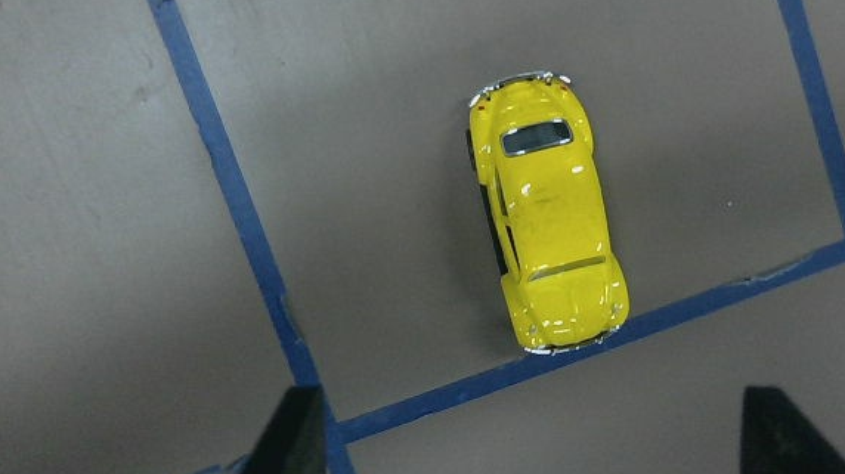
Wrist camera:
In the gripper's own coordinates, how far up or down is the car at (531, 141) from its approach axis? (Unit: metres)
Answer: 0.054 meters up.
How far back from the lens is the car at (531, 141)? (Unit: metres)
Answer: Approximately 0.250 meters.
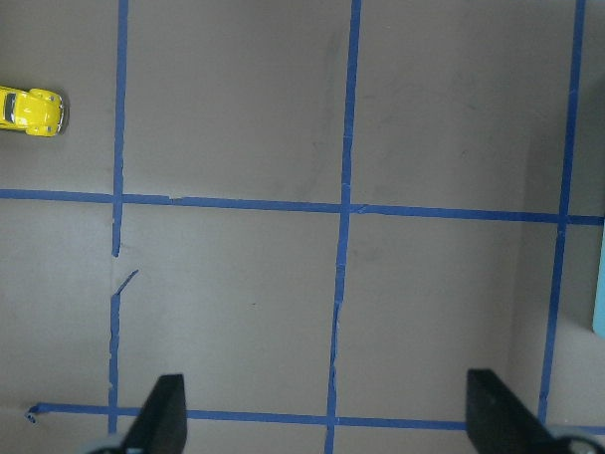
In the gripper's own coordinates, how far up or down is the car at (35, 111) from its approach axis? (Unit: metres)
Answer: 0.135 meters up.
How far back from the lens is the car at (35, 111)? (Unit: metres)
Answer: Approximately 0.465 meters.
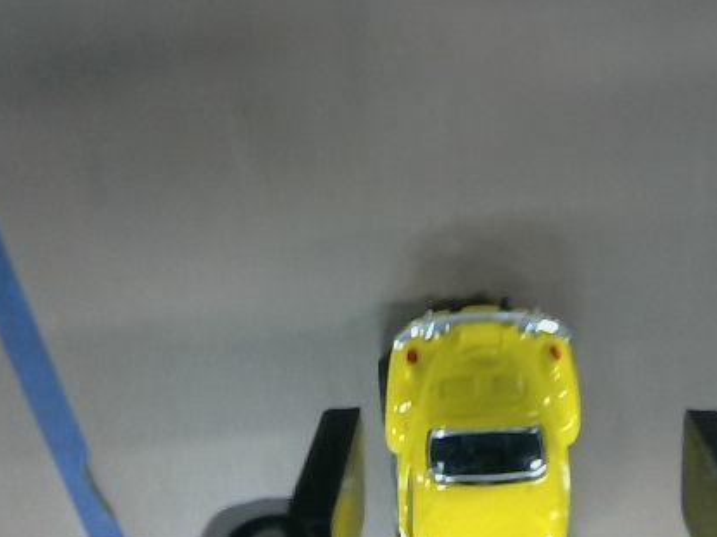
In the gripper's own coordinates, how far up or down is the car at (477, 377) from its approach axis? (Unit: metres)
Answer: 0.007 meters up.
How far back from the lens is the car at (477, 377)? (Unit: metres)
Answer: Approximately 0.181 meters.
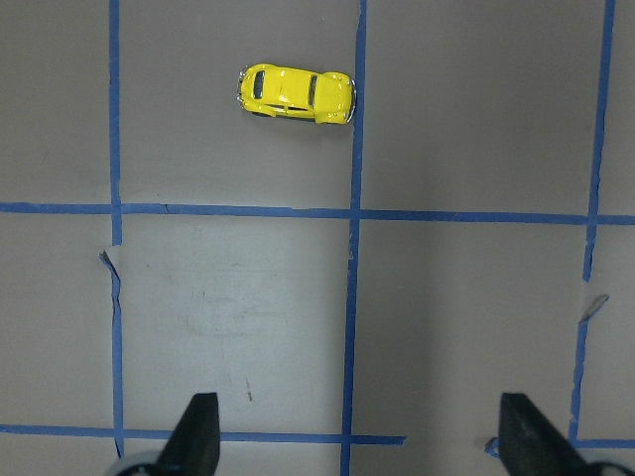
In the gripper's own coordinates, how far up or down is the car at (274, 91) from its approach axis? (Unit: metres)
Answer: 0.165 meters up.
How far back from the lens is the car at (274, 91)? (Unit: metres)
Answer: Approximately 0.423 meters.
